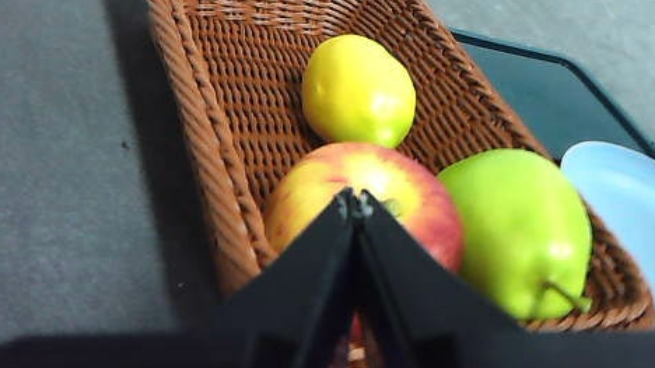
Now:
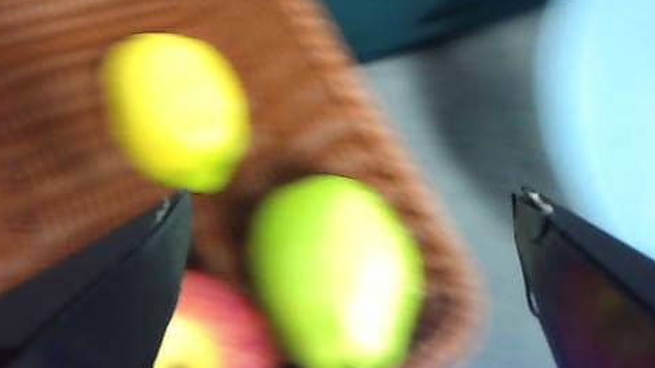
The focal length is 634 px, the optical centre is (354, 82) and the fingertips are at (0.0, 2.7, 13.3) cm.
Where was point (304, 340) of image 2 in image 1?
[495, 246]
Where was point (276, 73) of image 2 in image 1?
[432, 100]
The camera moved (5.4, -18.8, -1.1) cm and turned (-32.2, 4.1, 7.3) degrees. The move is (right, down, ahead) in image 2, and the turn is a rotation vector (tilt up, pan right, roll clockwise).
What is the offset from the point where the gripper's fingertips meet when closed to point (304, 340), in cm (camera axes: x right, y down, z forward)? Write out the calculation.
In image 1: (495, 246)
Lens distortion: small
Without the rotation = (495, 246) rotated by (32.2, -4.1, -7.3) degrees = (446, -136)
Parallax in y = -136 − 340 = -476 px
Pixels from centre = -136 − 82 = -218 px
Depth = (focal length × move down − pixels from centre × move ahead) / parallax = (634 × (-18.8) − (-218) × (-1.1)) / (-476) = (-11919.2 − 239.8) / (-476) = -12159 / (-476) = 25.5 cm
Right of the camera = (x − centre x) × depth / focal length = (304 − 354) × 25.5 / 634 = -2.0 cm
Down from the camera = (y − centre y) × depth / focal length = (340 − 82) × 25.5 / 634 = 10.4 cm
Offset = (right, down, depth) − fingertips = (-2.0, 10.4, 25.5) − (0.0, 2.7, 13.3) = (-2.0, 7.7, 12.2) cm
Between the fingers? no
